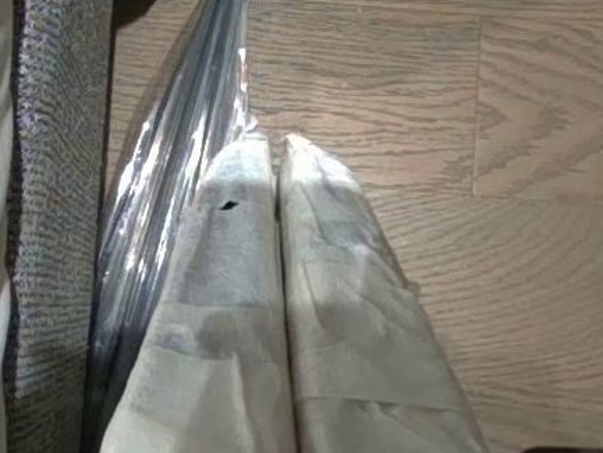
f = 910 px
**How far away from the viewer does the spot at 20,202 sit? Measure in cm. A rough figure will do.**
That's 33 centimetres.

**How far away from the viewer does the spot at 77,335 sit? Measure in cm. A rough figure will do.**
That's 46 centimetres.

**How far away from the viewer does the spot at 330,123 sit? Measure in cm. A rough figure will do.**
That's 67 centimetres.

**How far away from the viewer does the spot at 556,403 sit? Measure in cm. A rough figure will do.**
That's 68 centimetres.

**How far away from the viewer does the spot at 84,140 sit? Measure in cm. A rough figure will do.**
That's 44 centimetres.

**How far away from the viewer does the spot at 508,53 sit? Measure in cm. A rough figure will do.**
That's 68 centimetres.

